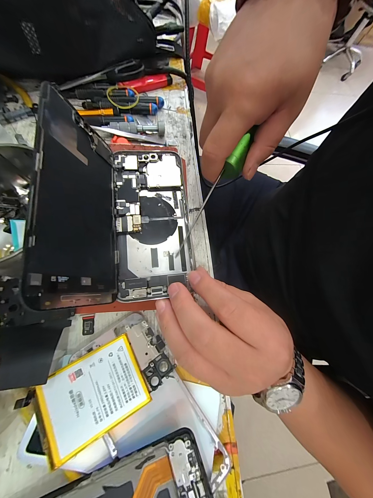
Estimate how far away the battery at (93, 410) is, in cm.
15.1
